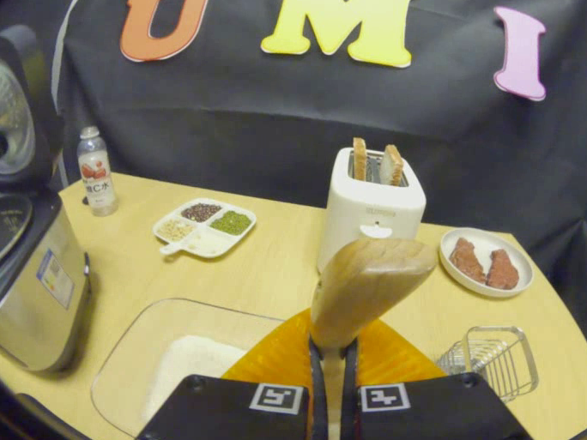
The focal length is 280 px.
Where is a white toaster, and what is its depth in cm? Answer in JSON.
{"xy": [372, 210], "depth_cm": 31.2}
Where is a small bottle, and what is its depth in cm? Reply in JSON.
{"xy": [93, 160], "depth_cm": 36.1}
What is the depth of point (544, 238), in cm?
71.0
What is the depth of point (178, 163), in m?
0.65
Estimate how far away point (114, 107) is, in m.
0.57
